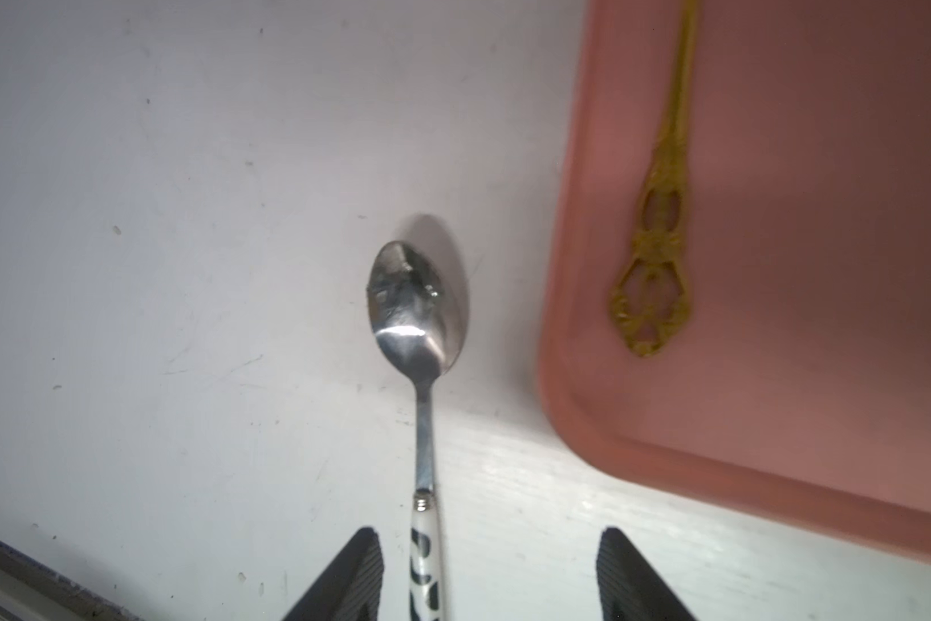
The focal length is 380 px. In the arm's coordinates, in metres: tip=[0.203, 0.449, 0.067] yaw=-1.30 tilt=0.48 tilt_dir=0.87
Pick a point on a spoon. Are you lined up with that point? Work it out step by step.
Spoon: pixel (415, 317)
Going straight down, the gripper lands at: (529, 461)
Offset right in the picture ≈ -0.039 m
Offset up in the picture ≈ 0.051 m
Picture right, in the arm's axes = (cos(yaw), sin(yaw)) = (cos(-1.30), sin(-1.30)) = (0.267, -0.964)
Picture up, in the arm's axes = (-sin(yaw), cos(yaw)) = (0.964, 0.267)
Move = offset right * picture right + offset up * picture up = -0.039 * (0.267, -0.964) + 0.051 * (0.964, 0.267) = (0.039, 0.051) m
Goal = tip + move = (0.203, 0.449) + (0.039, 0.051) = (0.242, 0.500) m
Length of the move = sqrt(0.039^2 + 0.051^2) = 0.064 m
Lined up (within 0.02 m)? 0.064 >= 0.02, so no
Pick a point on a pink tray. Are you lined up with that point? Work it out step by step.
Pink tray: pixel (834, 403)
Going straight down, the gripper lands at: (529, 461)
Offset right in the picture ≈ 0.095 m
Offset up in the picture ≈ 0.029 m
Picture right, in the arm's axes = (cos(yaw), sin(yaw)) = (cos(-1.30), sin(-1.30)) = (0.267, -0.964)
Picture up, in the arm's axes = (-sin(yaw), cos(yaw)) = (0.964, 0.267)
Move = offset right * picture right + offset up * picture up = 0.095 * (0.267, -0.964) + 0.029 * (0.964, 0.267) = (0.053, -0.084) m
Goal = tip + move = (0.203, 0.449) + (0.053, -0.084) = (0.256, 0.365) m
Length of the move = sqrt(0.053^2 + (-0.084)^2) = 0.099 m
Lined up (within 0.02 m)? 0.099 >= 0.02, so no
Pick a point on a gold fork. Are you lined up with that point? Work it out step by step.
Gold fork: pixel (647, 320)
Going straight down, the gripper lands at: (529, 461)
Offset right in the picture ≈ 0.040 m
Offset up in the picture ≈ 0.052 m
Picture right, in the arm's axes = (cos(yaw), sin(yaw)) = (cos(-1.30), sin(-1.30)) = (0.267, -0.964)
Picture up, in the arm's axes = (-sin(yaw), cos(yaw)) = (0.964, 0.267)
Move = offset right * picture right + offset up * picture up = 0.040 * (0.267, -0.964) + 0.052 * (0.964, 0.267) = (0.061, -0.025) m
Goal = tip + move = (0.203, 0.449) + (0.061, -0.025) = (0.264, 0.424) m
Length of the move = sqrt(0.061^2 + (-0.025)^2) = 0.066 m
Lined up (within 0.02 m)? 0.066 >= 0.02, so no
